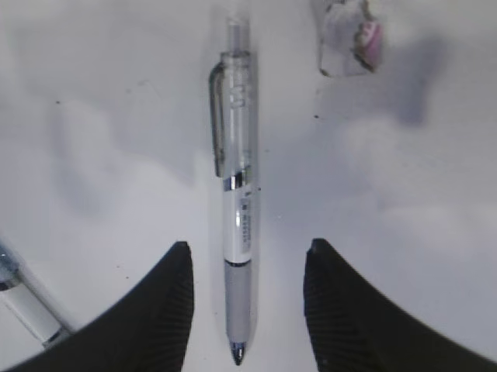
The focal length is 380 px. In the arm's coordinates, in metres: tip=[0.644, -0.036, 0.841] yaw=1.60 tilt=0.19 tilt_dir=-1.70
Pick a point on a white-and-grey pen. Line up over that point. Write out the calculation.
White-and-grey pen: at (237, 194)
Spot straight below the gripper: (261, 196)
Gap right in the image ≈ -0.009 m
Gap up in the image ≈ 0.004 m
Image right, in the arm's axes = (cos(yaw), sin(yaw)) = (cos(1.60), sin(1.60)) = (-0.029, 1.000)
Image up, in the arm's axes = (-sin(yaw), cos(yaw)) = (-1.000, -0.029)
Move = gap right × image right + gap up × image up = -0.009 × (-0.029, 1.000) + 0.004 × (-1.000, -0.029) = (-0.004, -0.009) m
Target = tip + move = (0.644, -0.036) + (-0.004, -0.009) = (0.640, -0.045) m
Distance to move = √((-0.004)² + (-0.009)²) = 0.010 m
Lined up to begin with (within 0.02 m)? 0.010 < 0.02, so yes
